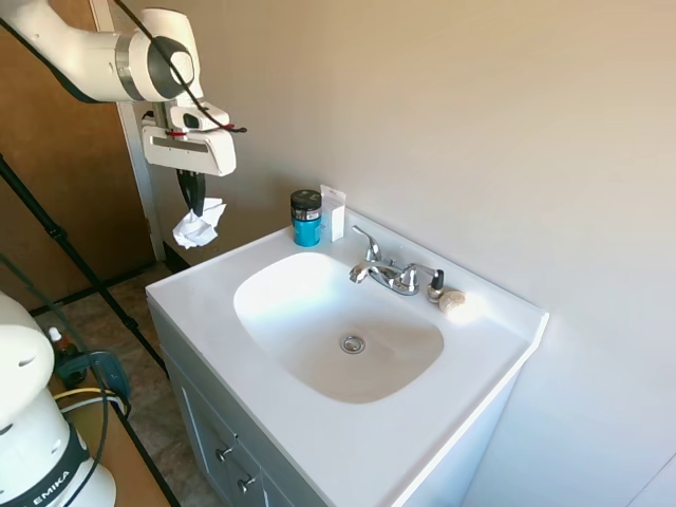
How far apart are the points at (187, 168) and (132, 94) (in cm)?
17.0
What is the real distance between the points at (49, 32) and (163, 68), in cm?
13.5
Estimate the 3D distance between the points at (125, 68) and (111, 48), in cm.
3.3
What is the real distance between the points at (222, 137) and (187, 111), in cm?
6.7
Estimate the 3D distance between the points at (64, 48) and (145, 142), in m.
0.229
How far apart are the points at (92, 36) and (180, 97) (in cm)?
13.9
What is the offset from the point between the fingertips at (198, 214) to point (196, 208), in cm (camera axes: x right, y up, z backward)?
0.5, 1.0, 2.1
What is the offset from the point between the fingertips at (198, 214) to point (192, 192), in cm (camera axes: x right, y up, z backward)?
0.2, 3.8, 3.5
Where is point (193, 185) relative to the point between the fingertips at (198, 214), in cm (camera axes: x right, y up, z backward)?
0.7, 5.1, 4.5
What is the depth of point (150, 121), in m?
0.775
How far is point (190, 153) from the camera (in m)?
0.735
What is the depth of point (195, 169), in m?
0.745
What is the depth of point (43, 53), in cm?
54.2
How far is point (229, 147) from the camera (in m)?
0.720
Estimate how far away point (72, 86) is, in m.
0.600
